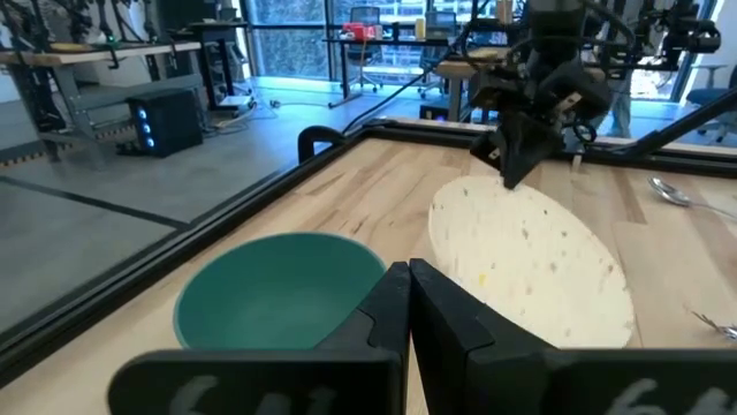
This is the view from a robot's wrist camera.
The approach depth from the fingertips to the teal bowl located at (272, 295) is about 18 centimetres.
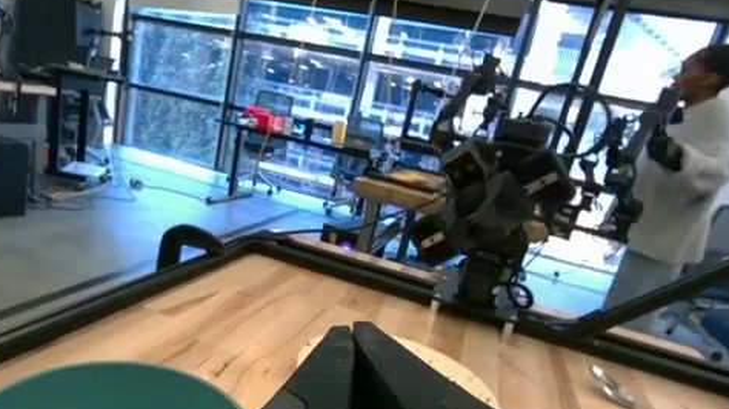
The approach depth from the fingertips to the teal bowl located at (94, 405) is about 16 centimetres.
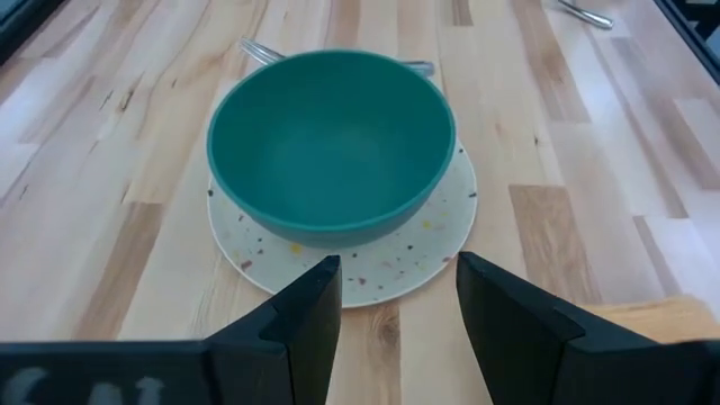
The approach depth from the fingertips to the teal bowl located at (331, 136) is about 19 centimetres.
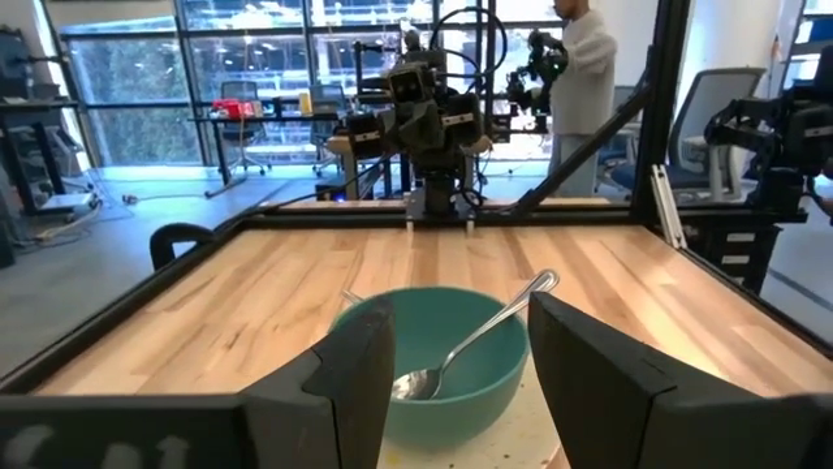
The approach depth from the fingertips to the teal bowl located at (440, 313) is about 23 centimetres.
